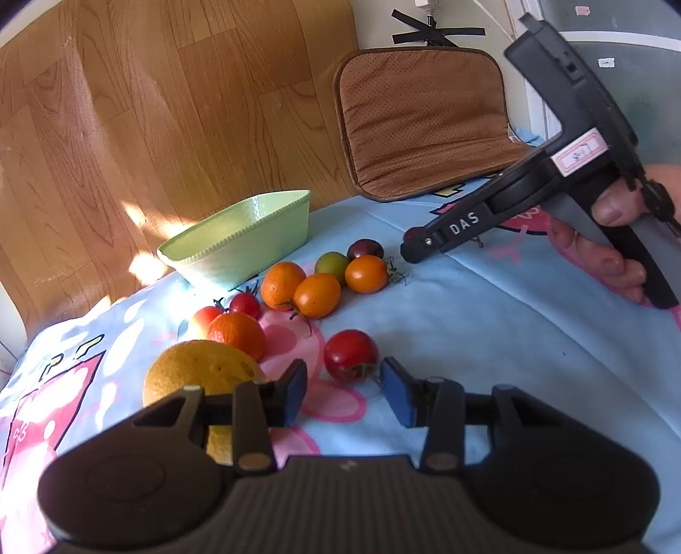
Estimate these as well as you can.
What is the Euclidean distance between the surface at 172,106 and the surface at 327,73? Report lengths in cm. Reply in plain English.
Roughly 24.0cm.
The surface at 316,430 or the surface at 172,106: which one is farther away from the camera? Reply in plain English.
The surface at 172,106.
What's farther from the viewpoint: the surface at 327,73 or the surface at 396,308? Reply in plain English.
The surface at 327,73 is the farther one.
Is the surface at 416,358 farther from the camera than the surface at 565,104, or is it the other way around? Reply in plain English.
The surface at 416,358 sits farther back.
